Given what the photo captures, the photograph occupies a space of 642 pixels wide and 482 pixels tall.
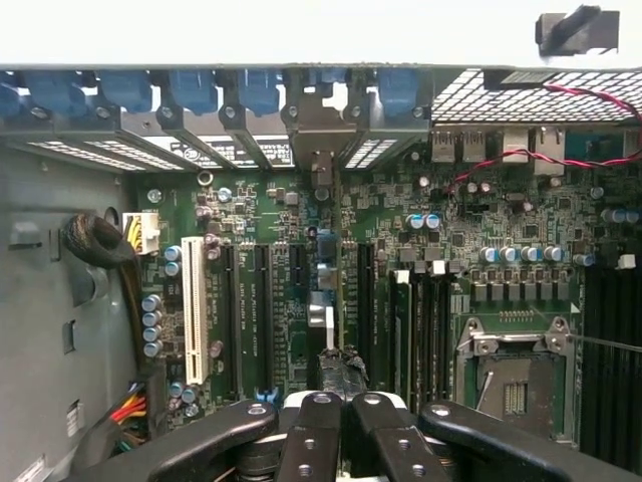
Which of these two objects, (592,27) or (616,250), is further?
(616,250)

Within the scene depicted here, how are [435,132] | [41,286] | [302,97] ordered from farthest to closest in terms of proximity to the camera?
[435,132] > [41,286] > [302,97]

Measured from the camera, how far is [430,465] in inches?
3.04

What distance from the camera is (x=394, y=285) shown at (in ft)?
0.77

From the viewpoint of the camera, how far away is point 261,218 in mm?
238

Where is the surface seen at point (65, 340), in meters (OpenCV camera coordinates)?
(-0.116, 0.043, 0.178)

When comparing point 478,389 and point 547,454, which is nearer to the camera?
point 547,454

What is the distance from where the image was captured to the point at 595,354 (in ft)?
0.81

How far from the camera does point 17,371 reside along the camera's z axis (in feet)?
0.49

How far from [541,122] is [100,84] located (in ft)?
0.66

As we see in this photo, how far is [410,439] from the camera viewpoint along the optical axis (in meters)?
0.09

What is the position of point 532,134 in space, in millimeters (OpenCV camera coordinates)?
(115, -60, 212)

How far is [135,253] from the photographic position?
211 mm

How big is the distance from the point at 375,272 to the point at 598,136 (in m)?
0.15

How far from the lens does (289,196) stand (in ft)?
0.78

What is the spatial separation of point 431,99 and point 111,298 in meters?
0.20

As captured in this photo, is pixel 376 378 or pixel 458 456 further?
pixel 376 378

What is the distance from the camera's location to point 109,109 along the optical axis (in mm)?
127

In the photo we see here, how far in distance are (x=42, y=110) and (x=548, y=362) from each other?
288 mm

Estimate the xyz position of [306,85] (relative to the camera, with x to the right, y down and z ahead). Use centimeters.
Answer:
(-0.4, -5.1, 12.6)

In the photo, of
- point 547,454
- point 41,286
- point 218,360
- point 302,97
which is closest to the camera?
point 547,454

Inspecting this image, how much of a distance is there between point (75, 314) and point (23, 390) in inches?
1.63

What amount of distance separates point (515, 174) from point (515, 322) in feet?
0.30
